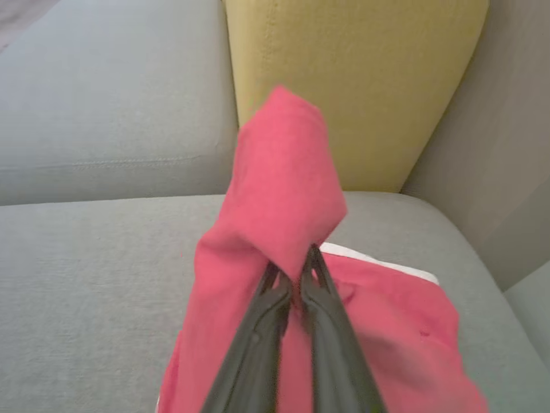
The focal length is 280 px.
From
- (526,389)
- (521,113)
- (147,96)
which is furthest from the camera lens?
(147,96)

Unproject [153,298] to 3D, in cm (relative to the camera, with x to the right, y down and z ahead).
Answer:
(-11.6, 8.8, 27.1)

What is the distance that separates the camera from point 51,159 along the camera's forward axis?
473 mm

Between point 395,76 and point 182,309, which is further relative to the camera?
point 395,76

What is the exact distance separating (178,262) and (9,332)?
0.500 feet

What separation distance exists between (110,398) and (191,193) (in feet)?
1.12

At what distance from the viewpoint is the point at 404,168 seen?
0.47 metres

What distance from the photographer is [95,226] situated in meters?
0.34

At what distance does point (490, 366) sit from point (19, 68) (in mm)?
985

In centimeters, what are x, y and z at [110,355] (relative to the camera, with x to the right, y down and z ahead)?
(-13.8, 12.4, 23.2)

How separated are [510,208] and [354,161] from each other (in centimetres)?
21.7

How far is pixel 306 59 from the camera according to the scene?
34.4 cm

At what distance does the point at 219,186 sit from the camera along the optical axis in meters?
0.52

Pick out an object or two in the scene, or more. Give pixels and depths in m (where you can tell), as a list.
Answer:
- garment [281, 172]
- yellow cushion [356, 74]: 0.351 m

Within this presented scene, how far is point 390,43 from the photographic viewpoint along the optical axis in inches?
12.98

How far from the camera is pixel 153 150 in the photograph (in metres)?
0.49

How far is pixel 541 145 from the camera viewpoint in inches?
11.51

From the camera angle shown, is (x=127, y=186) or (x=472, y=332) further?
(x=127, y=186)
